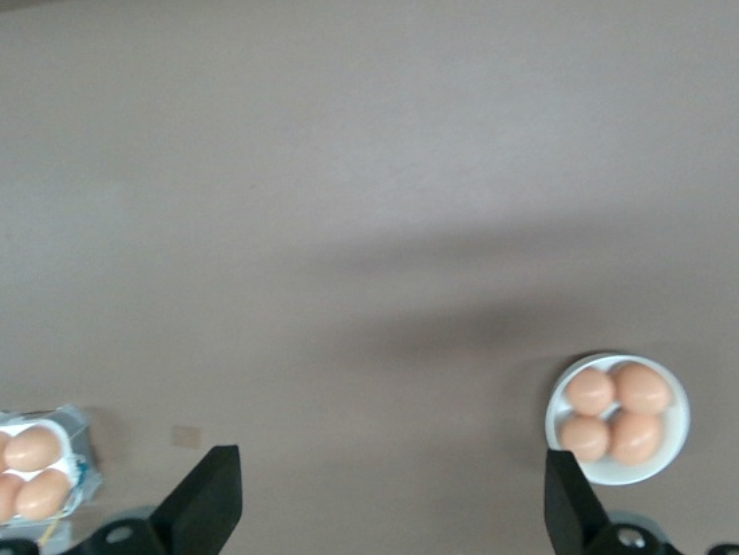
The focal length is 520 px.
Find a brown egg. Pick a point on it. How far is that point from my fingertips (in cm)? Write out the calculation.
Where the fingertips would meet: pixel (397, 460), depth ≈ 16.4 cm
Brown egg: pixel (637, 433), depth ≈ 44.9 cm
Forward = object depth - fingertip depth = 44.9 - 16.4 = 28.5 cm
Right of the fingertips ≈ 19.0 cm
Down from the fingertips ≈ 8.1 cm
Distance = √(forward² + right² + down²) = √(28.5² + 19.0² + 8.1²) = 35.2 cm
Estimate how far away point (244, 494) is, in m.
0.528
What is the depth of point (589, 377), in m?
0.446
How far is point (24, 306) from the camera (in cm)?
50.8
